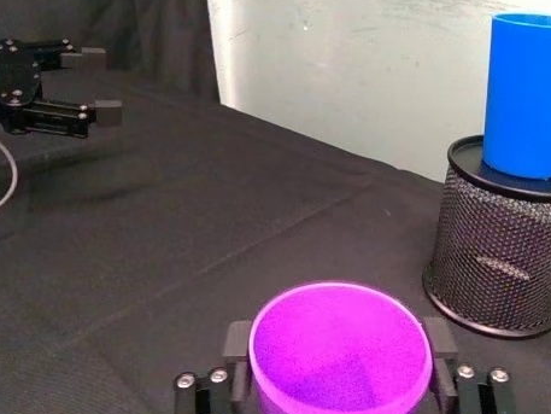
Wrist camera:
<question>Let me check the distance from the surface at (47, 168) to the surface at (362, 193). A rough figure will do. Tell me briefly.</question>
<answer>The surface at (47, 168) and the surface at (362, 193) sit about 0.31 meters from each other.</answer>
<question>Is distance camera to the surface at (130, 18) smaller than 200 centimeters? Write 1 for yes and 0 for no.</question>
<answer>1</answer>
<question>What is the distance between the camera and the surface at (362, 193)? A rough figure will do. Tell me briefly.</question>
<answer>The surface at (362, 193) appears at a camera distance of 0.44 meters.</answer>
